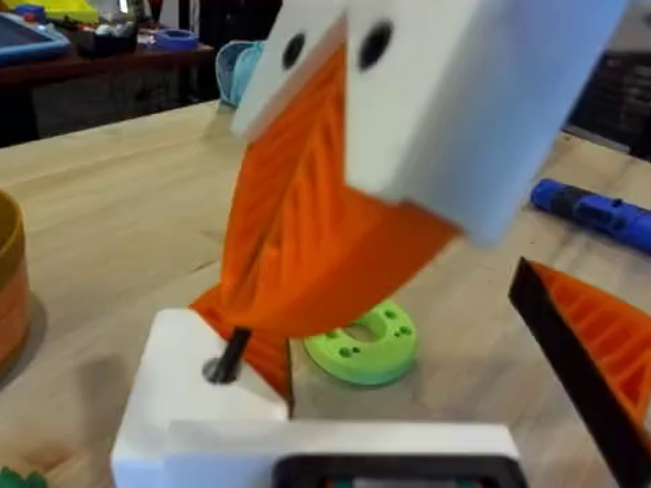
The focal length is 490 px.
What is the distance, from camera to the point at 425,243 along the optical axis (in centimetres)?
7.4

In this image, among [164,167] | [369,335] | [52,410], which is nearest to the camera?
[52,410]

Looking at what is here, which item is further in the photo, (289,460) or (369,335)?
(369,335)

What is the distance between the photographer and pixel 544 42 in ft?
0.209

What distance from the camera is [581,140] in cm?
84.8

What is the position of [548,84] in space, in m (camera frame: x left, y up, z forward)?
(-0.029, 0.020, 0.066)

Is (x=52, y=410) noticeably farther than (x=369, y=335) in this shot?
No

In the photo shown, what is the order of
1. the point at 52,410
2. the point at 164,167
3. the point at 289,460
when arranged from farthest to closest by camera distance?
the point at 164,167, the point at 52,410, the point at 289,460

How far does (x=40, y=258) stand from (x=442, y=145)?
415mm

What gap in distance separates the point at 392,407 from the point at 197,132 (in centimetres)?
46.2

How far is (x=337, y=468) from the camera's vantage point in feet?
0.238

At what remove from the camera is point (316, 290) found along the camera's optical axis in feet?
0.262

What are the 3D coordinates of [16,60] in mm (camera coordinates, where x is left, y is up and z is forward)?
(609, 364, 934)

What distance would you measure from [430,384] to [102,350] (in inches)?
9.17

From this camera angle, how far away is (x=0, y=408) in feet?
0.919

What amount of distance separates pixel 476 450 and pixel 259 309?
42mm

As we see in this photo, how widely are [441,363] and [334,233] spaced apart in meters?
0.327

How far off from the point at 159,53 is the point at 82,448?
45.22 inches

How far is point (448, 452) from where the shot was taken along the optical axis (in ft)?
0.252

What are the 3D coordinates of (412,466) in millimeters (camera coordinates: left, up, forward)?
(-13, -33, 74)

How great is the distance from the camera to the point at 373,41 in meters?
0.074

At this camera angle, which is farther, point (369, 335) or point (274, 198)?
point (369, 335)

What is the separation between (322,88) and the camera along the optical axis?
0.097 meters
